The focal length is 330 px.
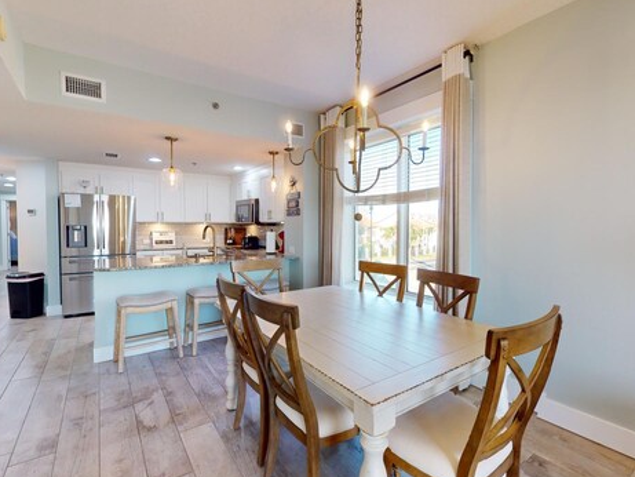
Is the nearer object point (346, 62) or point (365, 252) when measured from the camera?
point (346, 62)

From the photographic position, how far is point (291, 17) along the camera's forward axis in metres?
2.22

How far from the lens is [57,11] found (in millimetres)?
2238

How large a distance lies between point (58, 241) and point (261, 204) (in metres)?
2.99

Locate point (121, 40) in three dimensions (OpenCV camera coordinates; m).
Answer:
(-1.46, -1.49, 2.56)

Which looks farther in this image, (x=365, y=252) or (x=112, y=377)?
(x=365, y=252)

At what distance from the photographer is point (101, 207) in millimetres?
5171

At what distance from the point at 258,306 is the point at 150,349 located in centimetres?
267

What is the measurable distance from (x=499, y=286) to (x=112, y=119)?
3.59m

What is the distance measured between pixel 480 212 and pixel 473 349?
143cm

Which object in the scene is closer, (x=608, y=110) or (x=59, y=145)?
(x=608, y=110)

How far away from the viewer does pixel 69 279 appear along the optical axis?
4.94 metres

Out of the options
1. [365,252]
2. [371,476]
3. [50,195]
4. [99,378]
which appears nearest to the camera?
[371,476]

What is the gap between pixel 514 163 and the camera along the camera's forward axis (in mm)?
2300

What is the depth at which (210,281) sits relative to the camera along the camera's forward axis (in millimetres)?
3908

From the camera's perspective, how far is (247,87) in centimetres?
336

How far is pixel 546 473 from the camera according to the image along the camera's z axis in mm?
1682

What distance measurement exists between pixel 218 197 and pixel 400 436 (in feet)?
19.3

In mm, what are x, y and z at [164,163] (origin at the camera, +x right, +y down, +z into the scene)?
(-2324, -1157, 5225)

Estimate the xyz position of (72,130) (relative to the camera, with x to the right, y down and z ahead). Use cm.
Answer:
(-243, -108, 345)

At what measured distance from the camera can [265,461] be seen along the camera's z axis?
5.86 feet

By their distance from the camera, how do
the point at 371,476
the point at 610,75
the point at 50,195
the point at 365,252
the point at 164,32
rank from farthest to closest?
the point at 50,195
the point at 365,252
the point at 164,32
the point at 610,75
the point at 371,476

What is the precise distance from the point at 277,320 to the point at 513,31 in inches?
102
